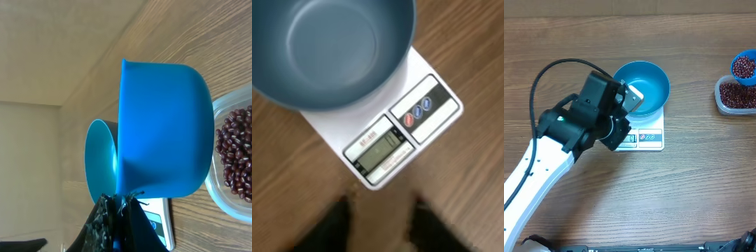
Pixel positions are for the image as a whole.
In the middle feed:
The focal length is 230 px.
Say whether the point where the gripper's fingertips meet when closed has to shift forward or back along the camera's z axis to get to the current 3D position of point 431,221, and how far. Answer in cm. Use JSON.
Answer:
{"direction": "back", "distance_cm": 2.4}

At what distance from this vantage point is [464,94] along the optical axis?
0.29 m

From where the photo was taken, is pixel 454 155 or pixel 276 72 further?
pixel 454 155

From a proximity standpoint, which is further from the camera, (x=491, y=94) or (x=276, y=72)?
(x=491, y=94)

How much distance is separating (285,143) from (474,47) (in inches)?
10.73

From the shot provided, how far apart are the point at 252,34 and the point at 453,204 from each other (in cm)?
29.1

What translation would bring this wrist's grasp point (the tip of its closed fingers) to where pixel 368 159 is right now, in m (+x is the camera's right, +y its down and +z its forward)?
(-0.014, 0.005, 0.172)

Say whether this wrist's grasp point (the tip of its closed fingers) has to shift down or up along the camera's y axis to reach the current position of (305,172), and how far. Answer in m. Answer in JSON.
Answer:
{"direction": "down", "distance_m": 0.024}

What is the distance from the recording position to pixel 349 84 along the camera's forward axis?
0.857ft

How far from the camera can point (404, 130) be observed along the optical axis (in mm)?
269

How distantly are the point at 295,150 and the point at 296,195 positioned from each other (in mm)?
56

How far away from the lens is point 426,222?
7.3 centimetres

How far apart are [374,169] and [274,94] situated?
0.438 ft

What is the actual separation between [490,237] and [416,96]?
194 millimetres

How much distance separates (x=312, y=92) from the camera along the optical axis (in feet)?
0.84

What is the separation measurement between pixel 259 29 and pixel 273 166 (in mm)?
159

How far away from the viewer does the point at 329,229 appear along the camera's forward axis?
6.5 centimetres

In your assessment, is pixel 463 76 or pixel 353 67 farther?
pixel 463 76

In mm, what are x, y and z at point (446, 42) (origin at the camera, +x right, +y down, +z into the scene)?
(90, -109, 293)

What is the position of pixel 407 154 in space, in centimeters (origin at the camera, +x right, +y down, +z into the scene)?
(3.5, 3.4, 26.9)

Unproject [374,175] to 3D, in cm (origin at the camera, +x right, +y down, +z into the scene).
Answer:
(-0.4, 5.9, 26.8)

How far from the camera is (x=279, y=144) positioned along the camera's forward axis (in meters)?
0.29

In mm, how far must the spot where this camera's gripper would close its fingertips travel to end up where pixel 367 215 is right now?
199

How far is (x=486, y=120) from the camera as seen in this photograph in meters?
0.28

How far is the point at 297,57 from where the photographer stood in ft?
0.87
